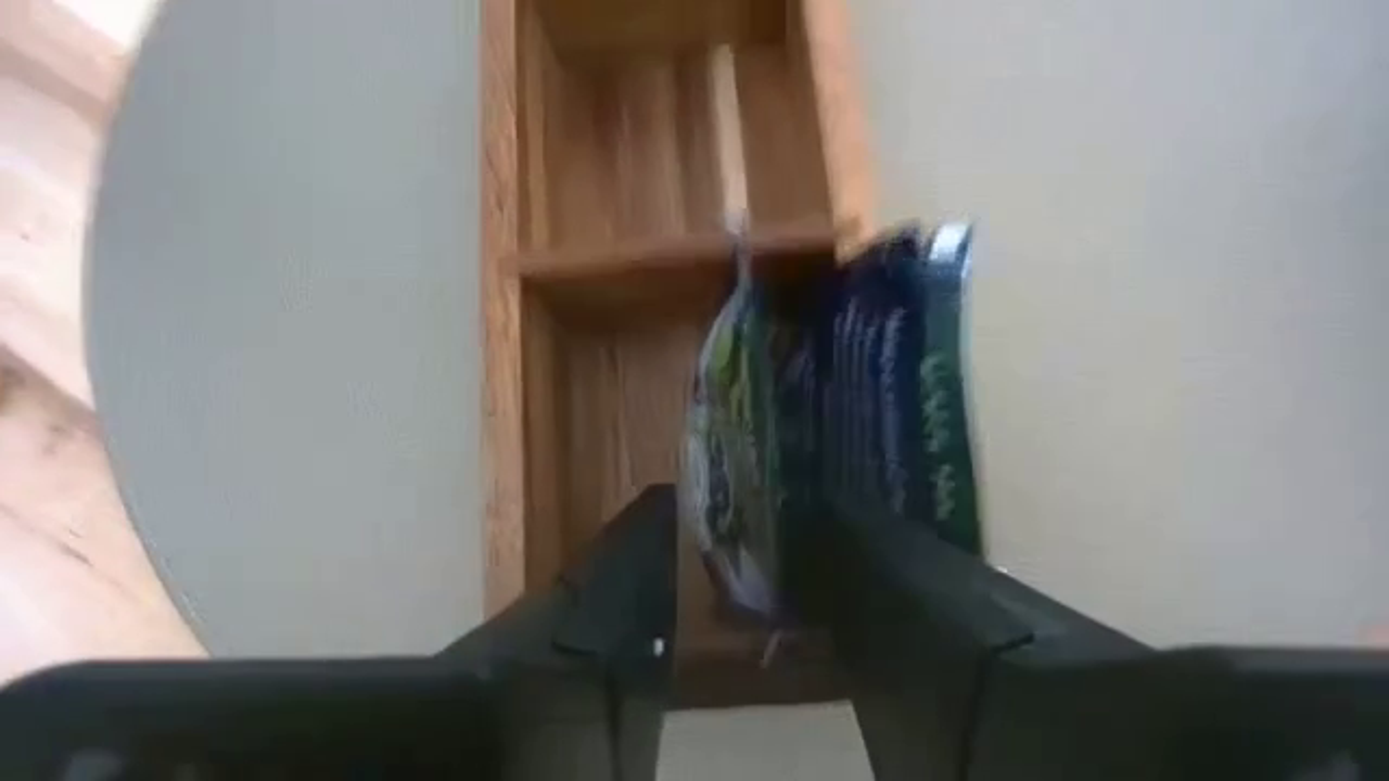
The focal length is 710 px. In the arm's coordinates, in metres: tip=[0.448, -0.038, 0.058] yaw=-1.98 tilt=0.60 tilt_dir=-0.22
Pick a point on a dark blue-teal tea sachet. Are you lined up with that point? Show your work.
Dark blue-teal tea sachet: at (882, 380)
Spot straight below the gripper: (756, 516)
Error right in the image ≈ 0.019 m
Error up in the image ≈ 0.020 m
Image right, in the arm's axes = (cos(yaw), sin(yaw)) = (cos(-1.98), sin(-1.98)) = (-0.398, -0.917)
Image up, in the arm's axes = (-sin(yaw), cos(yaw)) = (0.917, -0.398)
Move = error right × image right + error up × image up = 0.019 × (-0.398, -0.917) + 0.020 × (0.917, -0.398) = (0.011, -0.025) m
Target = tip + move = (0.448, -0.038) + (0.011, -0.025) = (0.459, -0.063) m
Length of the move = √(0.011² + (-0.025)²) = 0.027 m
Lined up (within 0.02 m)? 0.027 ≥ 0.02, so no
